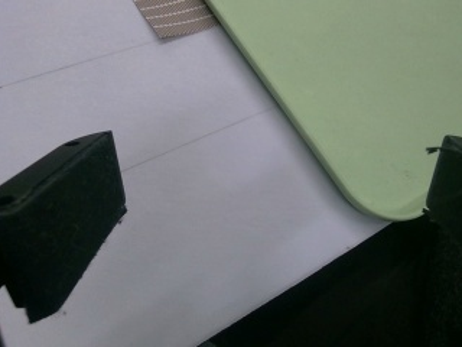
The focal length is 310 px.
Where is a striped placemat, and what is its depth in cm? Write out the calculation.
Location: (176, 18)
Edges: (145, 18), (214, 18)
Size in pixels = 214 - 145 = 69 px
Physical size ≈ 5.4 cm
Depth = focal length × physical size / size in pixels = 310 × 5.4 / 69 = 24.3 cm
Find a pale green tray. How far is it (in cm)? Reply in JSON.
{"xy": [389, 74], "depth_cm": 24.6}
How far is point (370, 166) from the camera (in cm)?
20.8
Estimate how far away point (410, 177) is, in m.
0.209
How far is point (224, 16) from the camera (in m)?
0.244
